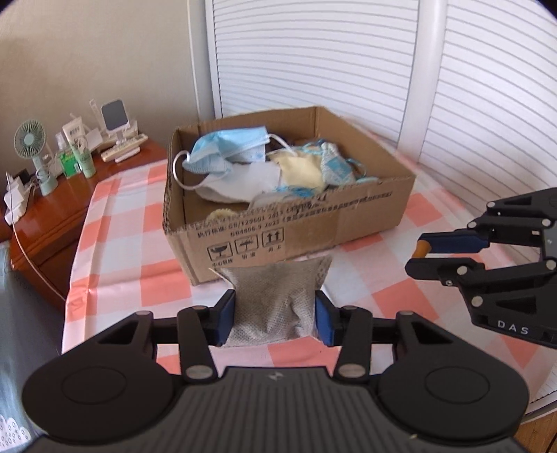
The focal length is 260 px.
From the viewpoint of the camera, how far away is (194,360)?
62 millimetres

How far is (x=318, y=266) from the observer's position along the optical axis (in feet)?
0.478

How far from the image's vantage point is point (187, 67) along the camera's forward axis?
2.567ft

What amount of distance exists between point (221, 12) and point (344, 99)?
547mm

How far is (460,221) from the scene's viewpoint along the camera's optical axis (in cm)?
30.0

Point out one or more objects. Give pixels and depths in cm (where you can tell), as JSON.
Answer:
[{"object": "cardboard box", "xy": [348, 223], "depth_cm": 25.2}, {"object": "pink-and-white checked cloth", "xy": [115, 223], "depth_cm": 31.3}, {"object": "wooden nightstand", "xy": [52, 209], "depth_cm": 43.8}, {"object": "small fan", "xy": [31, 139]}, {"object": "grey fabric pouch", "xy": [275, 300], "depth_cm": 13.5}]

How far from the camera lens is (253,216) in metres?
0.205

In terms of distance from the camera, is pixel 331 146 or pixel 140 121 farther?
pixel 140 121

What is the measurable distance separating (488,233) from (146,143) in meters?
0.749

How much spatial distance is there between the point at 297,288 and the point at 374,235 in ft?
0.610

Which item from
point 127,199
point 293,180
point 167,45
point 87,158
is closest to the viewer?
point 293,180

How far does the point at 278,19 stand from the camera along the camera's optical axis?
51.0 cm

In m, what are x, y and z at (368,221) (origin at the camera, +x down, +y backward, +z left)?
(-0.012, -0.262, -0.098)

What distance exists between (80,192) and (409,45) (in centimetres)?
76.3

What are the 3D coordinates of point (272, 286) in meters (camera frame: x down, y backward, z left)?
(0.029, -0.140, 0.002)

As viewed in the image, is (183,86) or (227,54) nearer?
(227,54)

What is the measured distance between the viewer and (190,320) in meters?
0.086

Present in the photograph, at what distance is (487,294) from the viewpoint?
10.2cm
